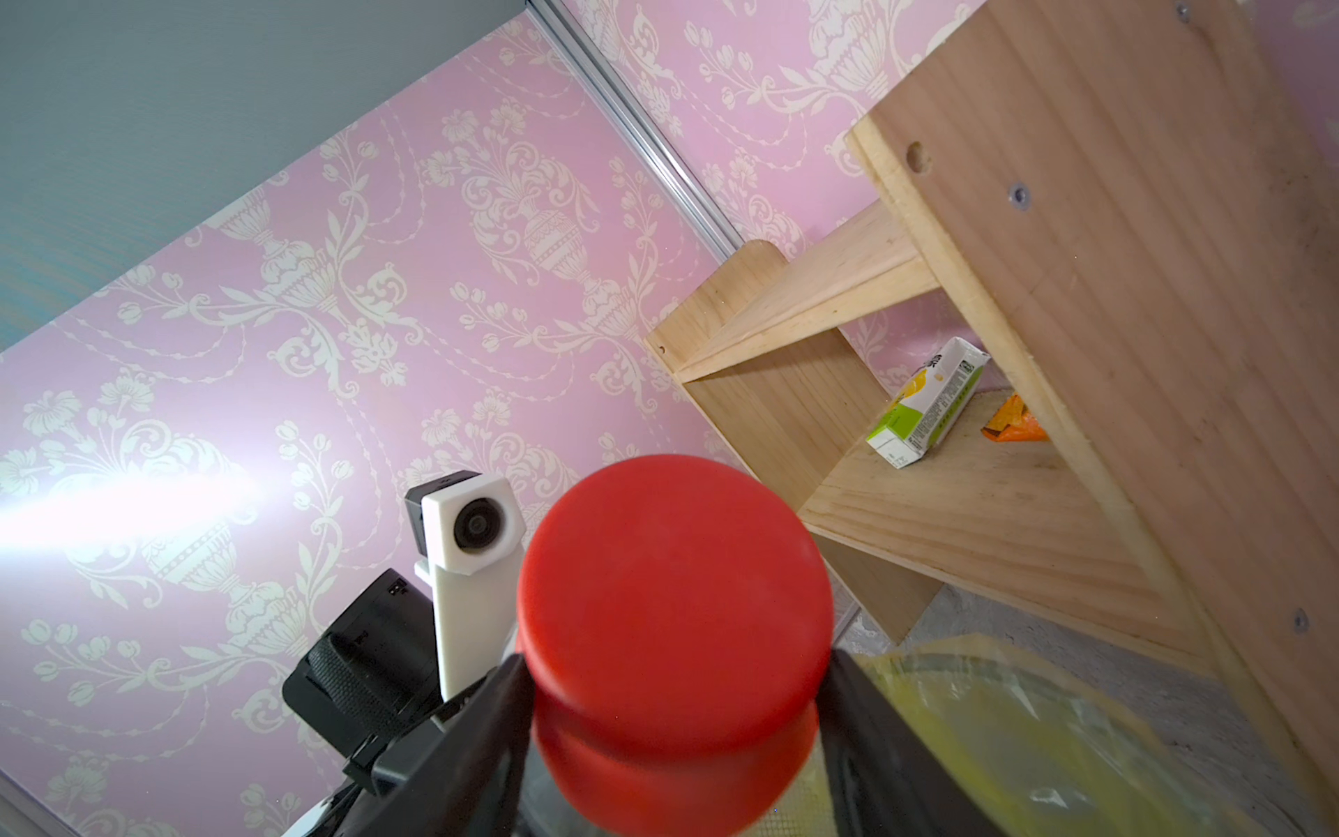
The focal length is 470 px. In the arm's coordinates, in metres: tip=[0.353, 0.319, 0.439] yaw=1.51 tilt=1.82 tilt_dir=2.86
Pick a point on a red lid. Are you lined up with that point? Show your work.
Red lid: pixel (674, 602)
Where the gripper would land if it went straight down: (673, 678)
Offset right in the picture ≈ 0.014 m
Offset up in the picture ≈ -0.011 m (as if seen from straight overhead; perspective puts the point's pixel above the landing spot)
Picture right, in the arm's axes = (cos(yaw), sin(yaw)) = (cos(1.51), sin(1.51)) = (0.061, 0.998)
Picture up, in the arm's axes = (-sin(yaw), cos(yaw)) = (-0.998, 0.061)
Move = offset right × picture right + offset up × picture up = 0.014 × (0.061, 0.998) + (-0.011) × (-0.998, 0.061) = (0.012, 0.013) m
New position = tip + move = (0.353, 0.319) + (0.012, 0.013) = (0.365, 0.332) m
Distance to move = √(0.012² + 0.013²) = 0.018 m
Lined up (within 0.02 m)? 0.018 < 0.02, so yes
